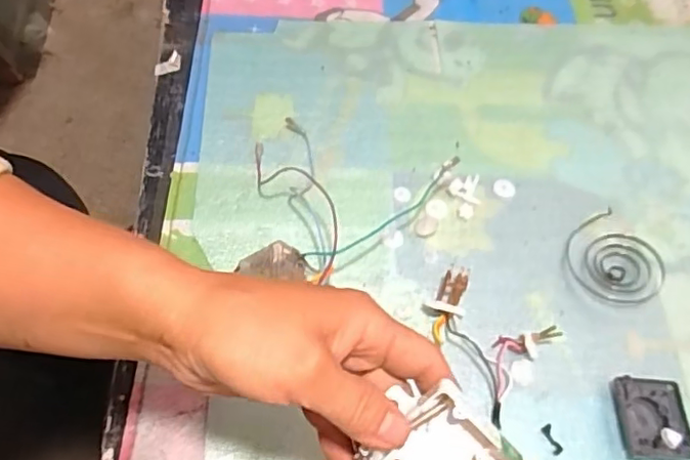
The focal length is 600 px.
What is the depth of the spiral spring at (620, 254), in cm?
52.7
